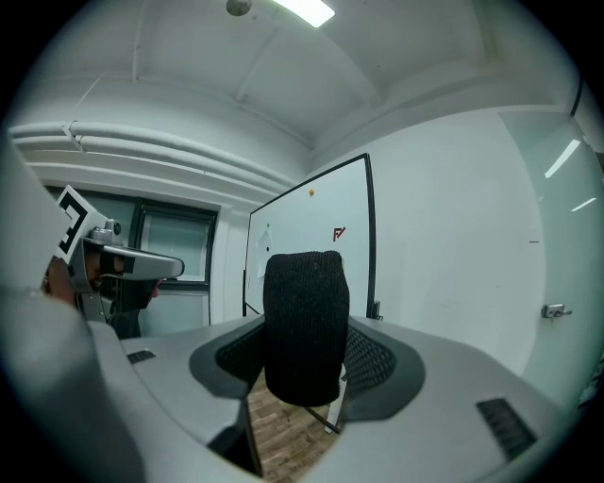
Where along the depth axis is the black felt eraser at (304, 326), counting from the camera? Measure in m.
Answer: around 0.09 meters
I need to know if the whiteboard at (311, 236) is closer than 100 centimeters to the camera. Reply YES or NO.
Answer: YES
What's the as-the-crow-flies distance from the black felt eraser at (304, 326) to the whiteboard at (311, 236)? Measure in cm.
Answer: around 61 centimeters
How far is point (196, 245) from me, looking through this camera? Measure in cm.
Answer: around 146 centimeters
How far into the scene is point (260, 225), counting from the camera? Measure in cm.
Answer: around 116 centimeters
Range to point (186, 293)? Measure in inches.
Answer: around 52 inches
